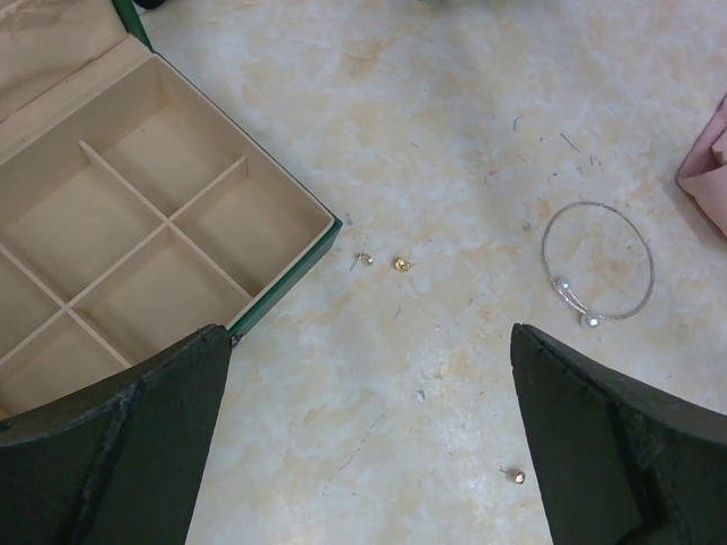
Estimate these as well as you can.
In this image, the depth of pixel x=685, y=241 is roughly 45.3 cm.
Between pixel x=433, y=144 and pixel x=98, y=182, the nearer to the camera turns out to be pixel x=98, y=182.
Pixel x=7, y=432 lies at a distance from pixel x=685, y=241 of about 52.3 cm.
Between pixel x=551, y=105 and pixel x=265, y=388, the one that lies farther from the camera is pixel x=551, y=105.
